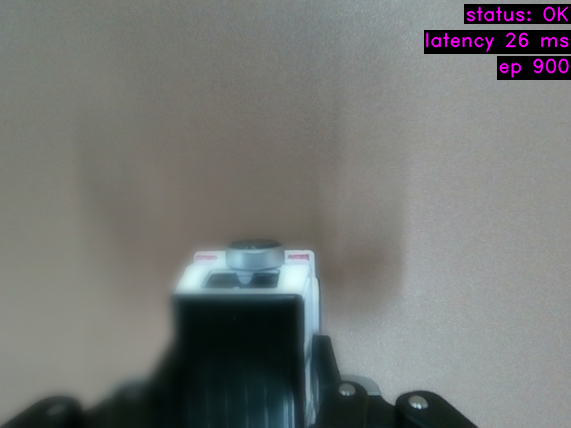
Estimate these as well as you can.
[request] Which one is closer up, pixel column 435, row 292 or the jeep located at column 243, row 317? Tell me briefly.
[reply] The jeep located at column 243, row 317 is the nearer one.
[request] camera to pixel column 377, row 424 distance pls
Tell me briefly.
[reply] 10.8 centimetres or so.
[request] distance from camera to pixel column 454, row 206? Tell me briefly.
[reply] Maybe 16.4 centimetres.
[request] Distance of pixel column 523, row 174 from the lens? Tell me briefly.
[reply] It's 16.0 centimetres away.
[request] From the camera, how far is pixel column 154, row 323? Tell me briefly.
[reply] 18.3 centimetres or so.
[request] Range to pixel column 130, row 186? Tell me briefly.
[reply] Its depth is about 17.7 centimetres.
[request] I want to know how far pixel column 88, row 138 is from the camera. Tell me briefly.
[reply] Around 17.6 centimetres.
